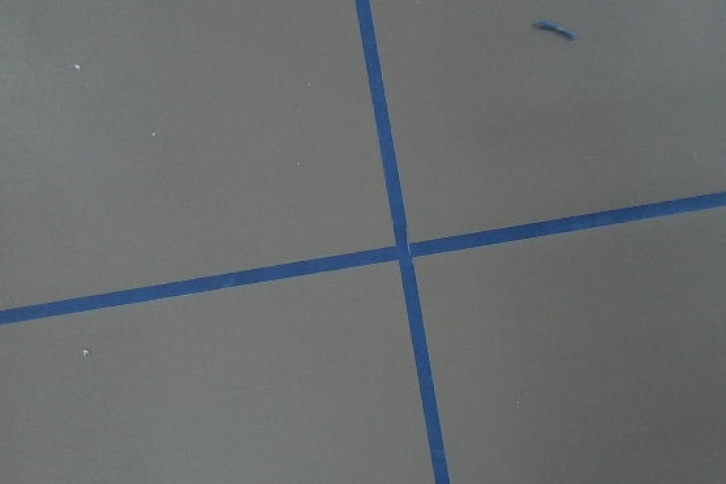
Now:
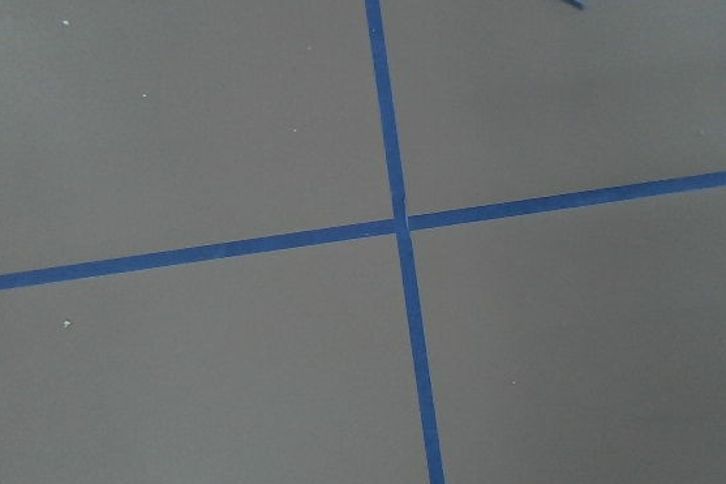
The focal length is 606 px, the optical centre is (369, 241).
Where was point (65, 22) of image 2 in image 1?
[77, 66]
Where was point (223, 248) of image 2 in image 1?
[233, 278]
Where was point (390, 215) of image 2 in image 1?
[392, 243]
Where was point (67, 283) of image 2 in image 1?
[85, 315]
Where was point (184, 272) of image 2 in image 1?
[196, 301]
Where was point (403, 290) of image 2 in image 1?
[407, 314]
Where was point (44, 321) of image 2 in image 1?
[65, 351]
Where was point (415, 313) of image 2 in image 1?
[418, 337]
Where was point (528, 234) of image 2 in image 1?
[527, 257]
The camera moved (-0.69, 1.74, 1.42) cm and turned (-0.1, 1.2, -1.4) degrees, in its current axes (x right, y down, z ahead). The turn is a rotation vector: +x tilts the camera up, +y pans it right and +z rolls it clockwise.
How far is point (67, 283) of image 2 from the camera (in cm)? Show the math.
Match in image 1: (85, 315)
Lens distortion: small
Without the rotation = (85, 315) rotated by (0.1, -1.2, 1.4) degrees = (68, 307)
Shift in y = 307 − 283 = 24 px
Pixels from centre = 307 − 241 = 66 px
Depth = (focal length × move down − pixels from centre × move ahead) / shift = (606 × 1.74 − 66 × 1.42) / 24 = (1054.44 − 93.72) / 24 = 960.72 / 24 = 40.0 cm
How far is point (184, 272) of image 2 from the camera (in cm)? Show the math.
Match in image 1: (196, 301)
Lens distortion: small
Without the rotation = (196, 301) rotated by (0.1, -1.2, 1.4) degrees = (181, 296)
Shift in y = 296 − 272 = 24 px
Pixels from centre = 296 − 241 = 55 px
Depth = (focal length × move down − pixels from centre × move ahead) / shift = (606 × 1.74 − 55 × 1.42) / 24 = (1054.44 − 78.1) / 24 = 976.34 / 24 = 40.7 cm
